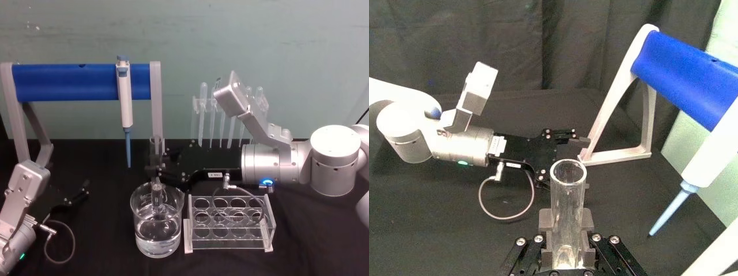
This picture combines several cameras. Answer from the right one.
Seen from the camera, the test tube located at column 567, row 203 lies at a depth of 130 mm.
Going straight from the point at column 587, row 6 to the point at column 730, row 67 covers 507 mm.
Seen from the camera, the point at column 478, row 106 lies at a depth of 268 mm.
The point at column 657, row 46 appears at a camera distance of 379 mm.
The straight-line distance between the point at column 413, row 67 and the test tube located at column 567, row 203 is 736 mm.
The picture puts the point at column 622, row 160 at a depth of 562 mm.
